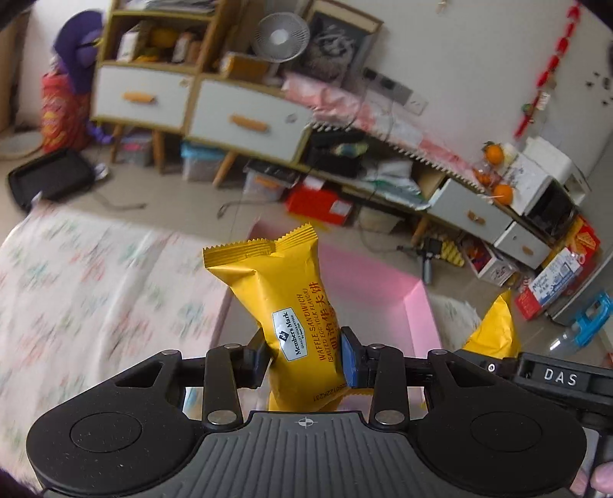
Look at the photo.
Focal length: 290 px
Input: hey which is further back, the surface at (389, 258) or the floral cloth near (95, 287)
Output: The surface at (389, 258).
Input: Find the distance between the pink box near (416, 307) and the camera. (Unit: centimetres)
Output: 36.8 centimetres.
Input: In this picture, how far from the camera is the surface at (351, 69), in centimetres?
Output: 87.2 centimetres.
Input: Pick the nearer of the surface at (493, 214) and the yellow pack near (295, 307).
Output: The yellow pack near (295, 307).
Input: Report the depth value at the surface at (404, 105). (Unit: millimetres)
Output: 989 millimetres.
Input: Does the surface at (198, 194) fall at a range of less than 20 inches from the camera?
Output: No.
